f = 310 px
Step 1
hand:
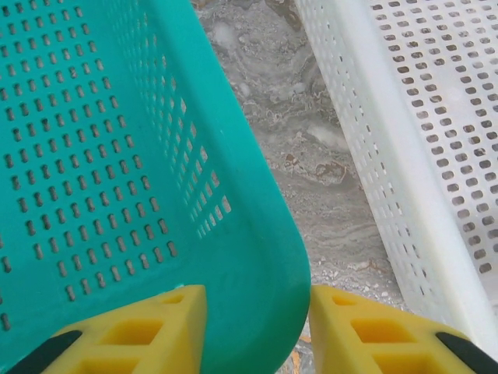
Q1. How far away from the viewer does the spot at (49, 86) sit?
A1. About 20.3 cm.

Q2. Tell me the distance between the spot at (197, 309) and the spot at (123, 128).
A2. Best guess: 15.7 cm.

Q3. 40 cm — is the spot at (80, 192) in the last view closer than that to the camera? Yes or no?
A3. yes

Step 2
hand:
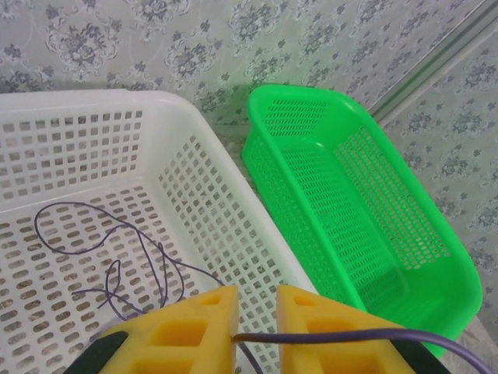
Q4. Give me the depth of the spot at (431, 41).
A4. 55.5 cm, roughly.

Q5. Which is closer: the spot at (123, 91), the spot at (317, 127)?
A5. The spot at (123, 91) is nearer the lens.

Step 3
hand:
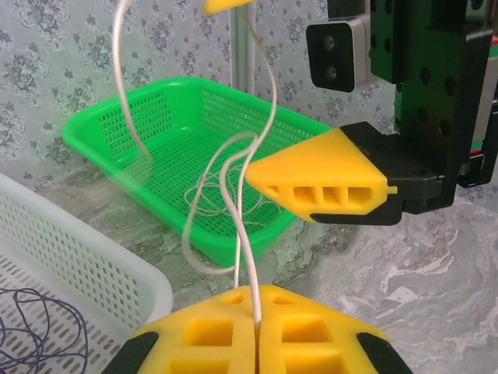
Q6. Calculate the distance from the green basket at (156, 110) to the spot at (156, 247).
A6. Roughly 27.5 cm in a straight line.

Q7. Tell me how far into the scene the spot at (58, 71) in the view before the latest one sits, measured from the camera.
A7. Close to 31.1 cm.

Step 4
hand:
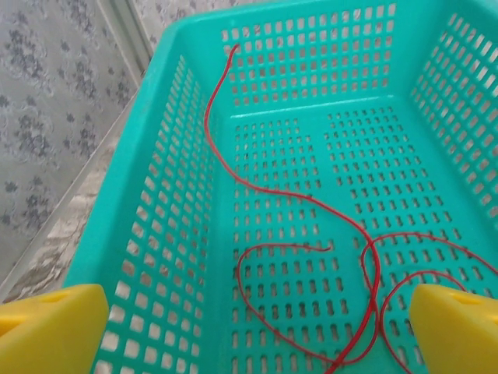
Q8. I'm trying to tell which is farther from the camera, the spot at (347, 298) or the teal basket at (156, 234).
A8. the spot at (347, 298)

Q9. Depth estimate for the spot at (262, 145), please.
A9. Close to 31.1 cm.

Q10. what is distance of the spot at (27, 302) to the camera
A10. About 7.8 cm.

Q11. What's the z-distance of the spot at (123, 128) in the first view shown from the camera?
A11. About 20.1 cm.

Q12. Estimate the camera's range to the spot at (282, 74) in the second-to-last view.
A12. About 67.8 cm.

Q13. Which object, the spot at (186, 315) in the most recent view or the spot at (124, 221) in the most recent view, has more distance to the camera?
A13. Probably the spot at (186, 315) in the most recent view.

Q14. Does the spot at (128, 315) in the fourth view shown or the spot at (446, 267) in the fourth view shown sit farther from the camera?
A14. The spot at (446, 267) in the fourth view shown is further away.

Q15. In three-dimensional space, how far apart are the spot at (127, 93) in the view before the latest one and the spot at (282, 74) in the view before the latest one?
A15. approx 33.7 cm

